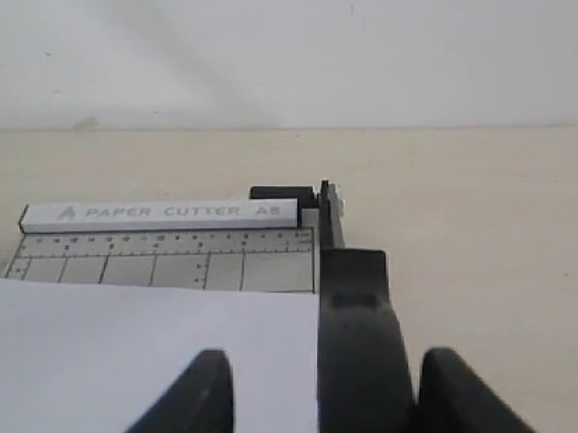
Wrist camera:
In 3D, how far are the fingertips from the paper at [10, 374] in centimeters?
about 26.8 cm
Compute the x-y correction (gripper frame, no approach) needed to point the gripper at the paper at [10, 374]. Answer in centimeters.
left 15.1 cm / down 11.8 cm
